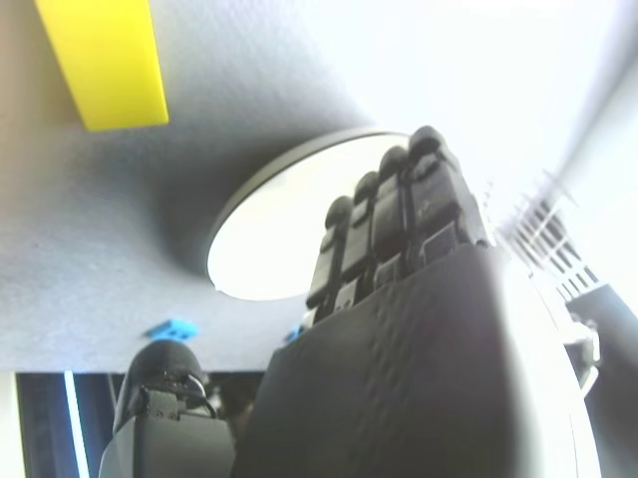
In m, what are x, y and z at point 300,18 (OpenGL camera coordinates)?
(-0.018, 0.103, -0.142)

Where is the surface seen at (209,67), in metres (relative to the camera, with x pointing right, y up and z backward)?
(-0.056, 0.081, -0.140)

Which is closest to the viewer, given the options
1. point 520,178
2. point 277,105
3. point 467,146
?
point 277,105

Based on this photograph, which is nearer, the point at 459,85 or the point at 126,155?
the point at 126,155

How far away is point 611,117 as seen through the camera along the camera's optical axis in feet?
1.203

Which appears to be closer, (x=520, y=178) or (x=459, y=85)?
(x=459, y=85)

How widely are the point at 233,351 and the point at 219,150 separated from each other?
0.349m

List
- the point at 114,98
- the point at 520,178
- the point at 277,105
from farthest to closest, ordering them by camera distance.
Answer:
1. the point at 520,178
2. the point at 277,105
3. the point at 114,98

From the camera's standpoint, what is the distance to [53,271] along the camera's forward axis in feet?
0.622

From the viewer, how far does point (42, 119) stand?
0.125m

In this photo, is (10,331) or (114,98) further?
(10,331)

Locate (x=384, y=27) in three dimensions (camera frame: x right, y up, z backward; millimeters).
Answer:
(22, 114, -164)

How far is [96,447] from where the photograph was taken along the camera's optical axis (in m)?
0.479

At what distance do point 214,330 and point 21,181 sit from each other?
257 mm

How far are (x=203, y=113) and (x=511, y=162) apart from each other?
13.13 inches

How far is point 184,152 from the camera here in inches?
6.62

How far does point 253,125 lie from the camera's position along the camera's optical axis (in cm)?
17.5

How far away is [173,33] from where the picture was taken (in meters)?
0.124

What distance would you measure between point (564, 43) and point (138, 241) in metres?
0.332

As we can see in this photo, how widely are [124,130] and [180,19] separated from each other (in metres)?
0.054

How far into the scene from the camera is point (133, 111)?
0.123 m

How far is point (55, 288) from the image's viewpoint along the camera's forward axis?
0.202m

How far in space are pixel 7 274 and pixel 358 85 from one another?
0.725 ft
